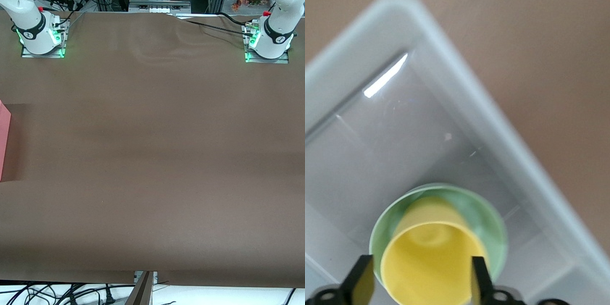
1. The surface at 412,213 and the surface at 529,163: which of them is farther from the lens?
The surface at 529,163.
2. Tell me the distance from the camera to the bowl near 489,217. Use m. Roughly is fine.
Around 0.28 m.
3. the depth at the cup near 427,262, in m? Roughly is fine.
Around 0.25 m.
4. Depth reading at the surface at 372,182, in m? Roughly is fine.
Around 0.27 m.
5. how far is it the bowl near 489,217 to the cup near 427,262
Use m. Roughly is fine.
Around 0.07 m.
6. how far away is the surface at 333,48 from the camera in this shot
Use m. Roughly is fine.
Around 0.24 m.
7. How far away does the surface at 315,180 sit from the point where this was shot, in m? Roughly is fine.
Around 0.26 m.
